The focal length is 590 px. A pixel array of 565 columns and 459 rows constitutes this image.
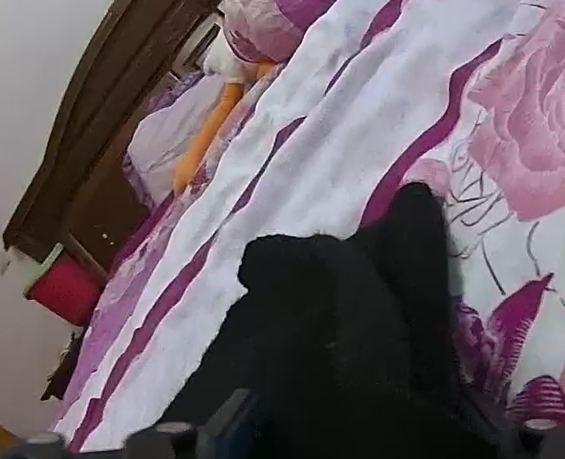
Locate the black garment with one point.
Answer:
[344, 326]

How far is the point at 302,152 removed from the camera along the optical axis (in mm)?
400

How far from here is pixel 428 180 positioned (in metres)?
0.226

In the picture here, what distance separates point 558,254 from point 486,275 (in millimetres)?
27

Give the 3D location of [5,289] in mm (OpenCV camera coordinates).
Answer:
(-1207, 242, 2365)

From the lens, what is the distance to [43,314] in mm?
2398

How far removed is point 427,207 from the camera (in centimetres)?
19.7

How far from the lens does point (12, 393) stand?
253.1cm

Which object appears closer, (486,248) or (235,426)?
(235,426)

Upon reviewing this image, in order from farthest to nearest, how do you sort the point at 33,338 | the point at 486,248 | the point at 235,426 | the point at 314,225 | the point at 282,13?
the point at 33,338, the point at 282,13, the point at 314,225, the point at 486,248, the point at 235,426

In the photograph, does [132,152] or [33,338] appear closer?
[132,152]

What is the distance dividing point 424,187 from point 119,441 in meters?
0.306

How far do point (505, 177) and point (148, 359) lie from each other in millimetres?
360

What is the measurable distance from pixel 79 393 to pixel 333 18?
0.872 metres

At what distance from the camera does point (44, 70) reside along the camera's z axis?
6.830 ft

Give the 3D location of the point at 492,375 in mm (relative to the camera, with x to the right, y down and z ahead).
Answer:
(51, 36, 135)

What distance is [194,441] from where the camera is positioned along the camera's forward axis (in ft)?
0.315

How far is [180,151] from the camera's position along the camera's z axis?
1.887 metres
